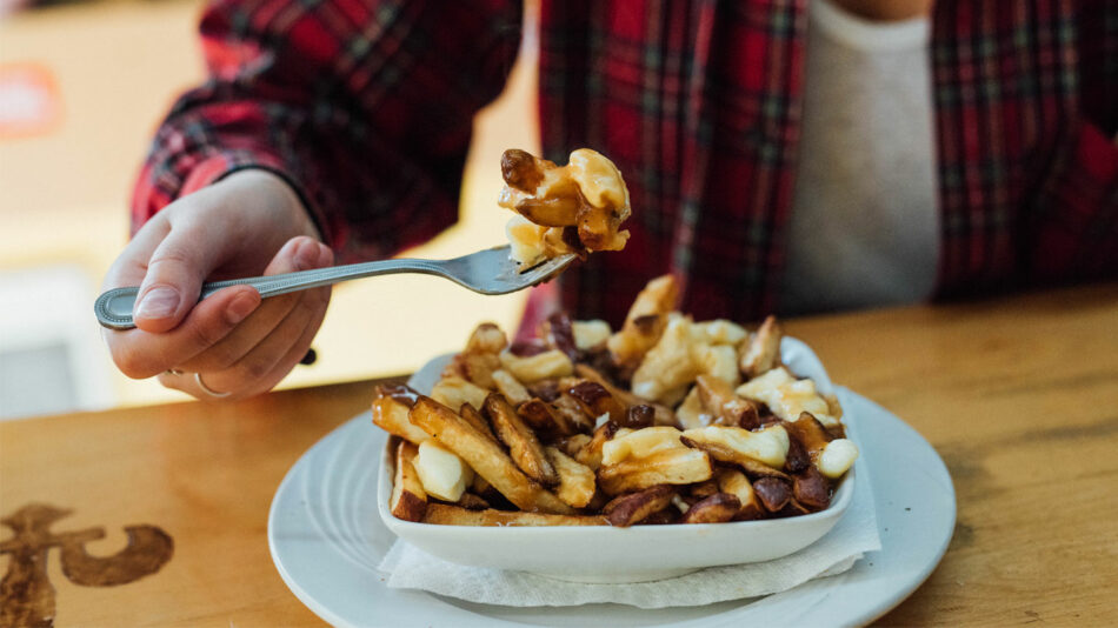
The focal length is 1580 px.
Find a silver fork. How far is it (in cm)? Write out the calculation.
Position in the image: (457, 269)
Opposite edges: (93, 305), (573, 259)
Apparent span = sqrt((573 - 93)^2 + (305 - 259)^2) = 482 px
Actual span: about 18.4 cm
Depth = focal length * actual span / apparent span = 1580 * 18.4 / 482 = 60.3 cm
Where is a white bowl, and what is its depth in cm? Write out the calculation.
Position in the image: (620, 542)
Opposite edges: (398, 535), (846, 507)
Apparent span = sqrt((846 - 398)^2 + (535 - 507)^2) = 449 px
Actual span: about 15.3 cm
Depth = focal length * actual span / apparent span = 1580 * 15.3 / 449 = 53.8 cm
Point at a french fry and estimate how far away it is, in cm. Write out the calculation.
Position in the image: (504, 518)
Opposite edges: (426, 515), (607, 522)
Apparent span = sqrt((607 - 426)^2 + (522 - 515)^2) = 181 px
Actual span: about 6.2 cm
Depth = focal length * actual span / apparent span = 1580 * 6.2 / 181 = 54.1 cm
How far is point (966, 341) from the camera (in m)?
0.794
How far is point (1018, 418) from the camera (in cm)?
69.9
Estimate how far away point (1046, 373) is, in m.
0.745
